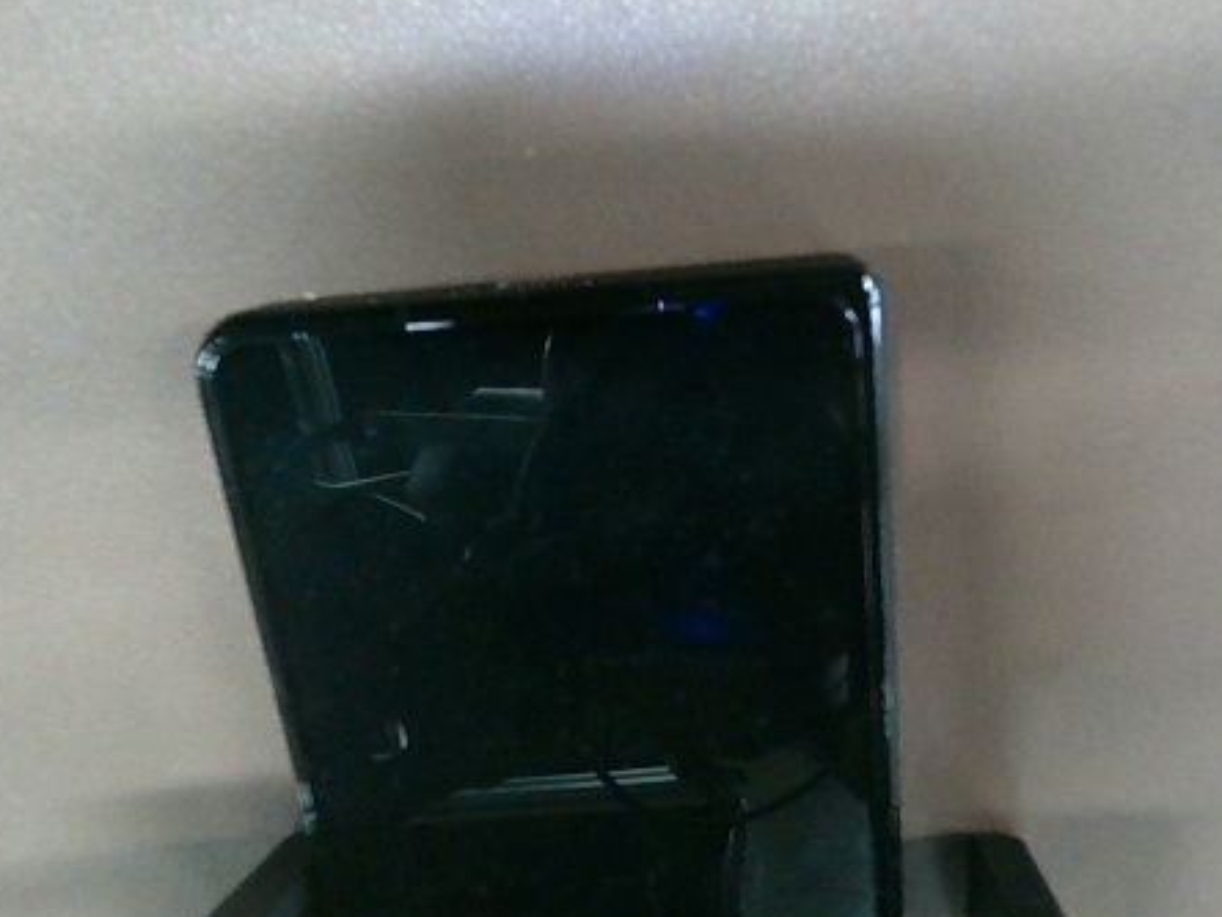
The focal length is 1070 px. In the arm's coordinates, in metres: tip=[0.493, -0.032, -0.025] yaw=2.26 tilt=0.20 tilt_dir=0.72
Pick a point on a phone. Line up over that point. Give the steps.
Phone: at (568, 631)
Where the gripper would land: (666, 860)
Gap right in the picture: about -0.007 m
Gap up in the picture: about 0.054 m
Picture right, in the arm's axes = (cos(yaw), sin(yaw)) = (cos(2.26), sin(2.26)) = (-0.636, 0.772)
Picture up, in the arm's axes = (-sin(yaw), cos(yaw)) = (-0.772, -0.636)
Move = gap right * picture right + gap up * picture up = -0.007 * (-0.636, 0.772) + 0.054 * (-0.772, -0.636) = (-0.037, -0.040) m
New position = tip + move = (0.493, -0.032) + (-0.037, -0.040) = (0.456, -0.072) m
Length of the move = sqrt((-0.037)^2 + (-0.040)^2) = 0.054 m
Lined up already (within 0.02 m)? 0.054 >= 0.02, so no
